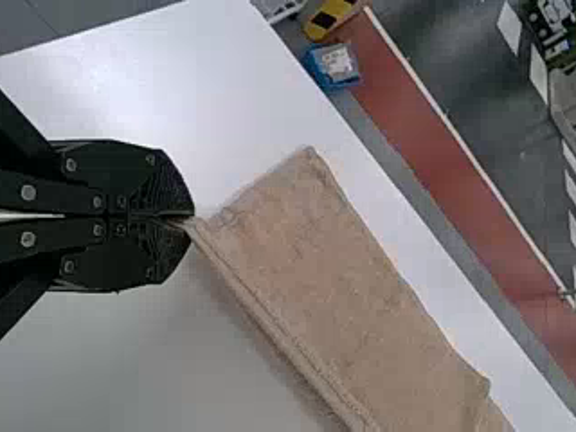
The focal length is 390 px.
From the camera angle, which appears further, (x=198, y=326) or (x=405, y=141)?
(x=405, y=141)

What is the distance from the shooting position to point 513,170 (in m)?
3.457

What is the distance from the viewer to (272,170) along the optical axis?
0.410 m

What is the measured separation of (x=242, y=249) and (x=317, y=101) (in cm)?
24.1

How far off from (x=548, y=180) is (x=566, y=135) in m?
1.887

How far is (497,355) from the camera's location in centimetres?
55.4

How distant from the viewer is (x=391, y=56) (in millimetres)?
2698

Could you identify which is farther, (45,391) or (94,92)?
(94,92)

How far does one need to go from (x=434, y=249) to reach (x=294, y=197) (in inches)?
9.95

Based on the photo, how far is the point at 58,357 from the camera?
24.7 cm

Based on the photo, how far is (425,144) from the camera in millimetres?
2489

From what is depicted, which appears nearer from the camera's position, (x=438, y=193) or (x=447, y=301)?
(x=447, y=301)

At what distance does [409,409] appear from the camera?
16.09 inches

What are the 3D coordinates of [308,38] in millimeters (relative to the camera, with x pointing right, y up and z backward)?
(115, 954, -2083)

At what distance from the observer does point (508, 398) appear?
533 millimetres

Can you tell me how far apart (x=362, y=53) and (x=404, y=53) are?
61.6 centimetres

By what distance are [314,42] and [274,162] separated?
190.4 centimetres

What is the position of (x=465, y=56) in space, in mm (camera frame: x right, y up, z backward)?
(1823, 1638, -3843)

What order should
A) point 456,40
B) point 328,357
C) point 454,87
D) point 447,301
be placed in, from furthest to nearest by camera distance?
point 456,40 > point 454,87 > point 447,301 > point 328,357

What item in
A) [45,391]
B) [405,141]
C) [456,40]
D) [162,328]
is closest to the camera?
[45,391]

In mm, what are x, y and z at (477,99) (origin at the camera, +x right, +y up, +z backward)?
(1813, 1108, -3565)

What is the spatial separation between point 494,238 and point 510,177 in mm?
1030

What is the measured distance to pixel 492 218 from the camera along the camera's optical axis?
272.0cm
